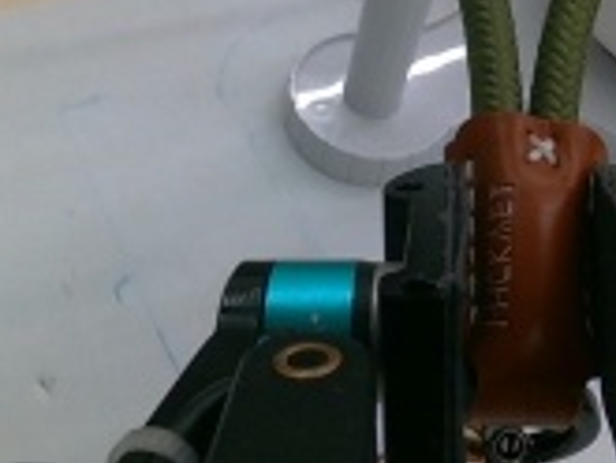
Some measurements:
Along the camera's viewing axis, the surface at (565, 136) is 8.7 centimetres out.
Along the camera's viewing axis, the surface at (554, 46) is 9.1 centimetres out.
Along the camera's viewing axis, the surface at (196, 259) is 26.1 centimetres out.
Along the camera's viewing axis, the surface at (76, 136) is 27.7 centimetres out.
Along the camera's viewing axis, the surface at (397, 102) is 27.5 centimetres out.
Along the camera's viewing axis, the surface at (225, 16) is 30.8 centimetres out.
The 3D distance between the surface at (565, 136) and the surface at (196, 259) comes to 18.5 centimetres.
